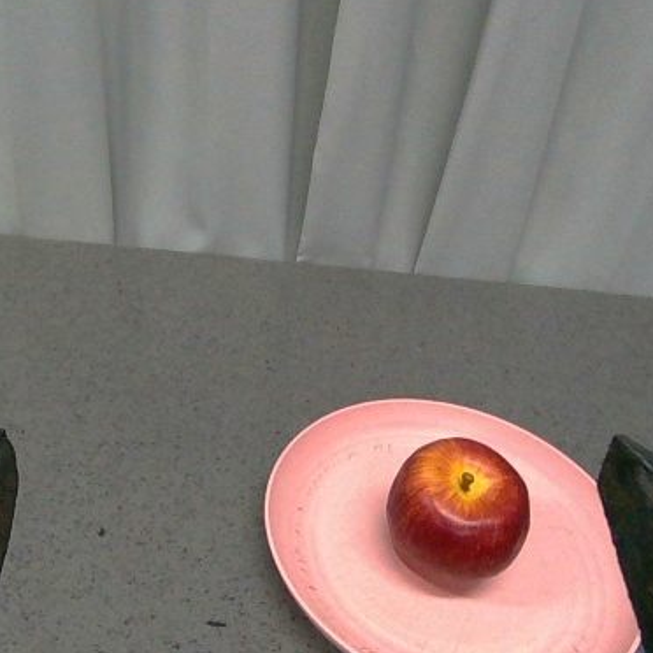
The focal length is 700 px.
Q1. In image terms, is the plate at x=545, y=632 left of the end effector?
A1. No.

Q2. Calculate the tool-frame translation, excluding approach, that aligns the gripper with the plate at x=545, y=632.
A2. Shift 6 inches to the right and 11 inches down.

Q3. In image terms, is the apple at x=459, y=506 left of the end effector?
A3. No.

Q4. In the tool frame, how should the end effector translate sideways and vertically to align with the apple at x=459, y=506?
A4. The alignment correction needed for the apple at x=459, y=506 in the gripper's own frame is 4 inches to the right and 8 inches down.

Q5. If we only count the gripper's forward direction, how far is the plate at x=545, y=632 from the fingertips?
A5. 7 inches or so.

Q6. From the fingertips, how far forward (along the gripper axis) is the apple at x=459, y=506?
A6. Still 8 inches.

